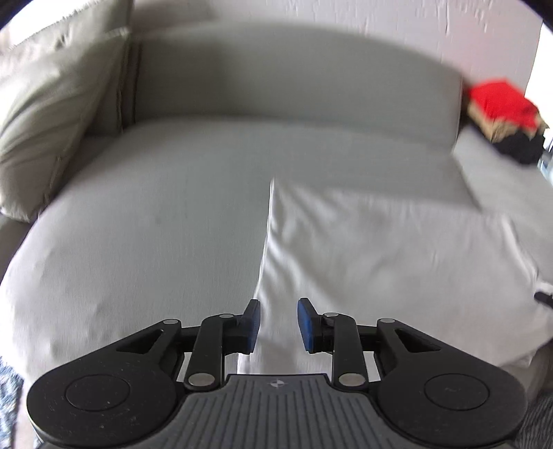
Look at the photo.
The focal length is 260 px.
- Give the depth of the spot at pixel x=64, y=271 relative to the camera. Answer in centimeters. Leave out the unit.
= 22.1
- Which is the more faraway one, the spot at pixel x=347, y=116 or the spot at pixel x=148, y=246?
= spot at pixel x=347, y=116
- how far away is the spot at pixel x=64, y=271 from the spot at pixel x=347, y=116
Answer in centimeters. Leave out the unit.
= 62.9
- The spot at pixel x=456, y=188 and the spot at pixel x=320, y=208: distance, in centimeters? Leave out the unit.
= 32.2
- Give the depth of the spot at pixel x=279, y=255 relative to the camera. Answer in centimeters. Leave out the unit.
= 26.5
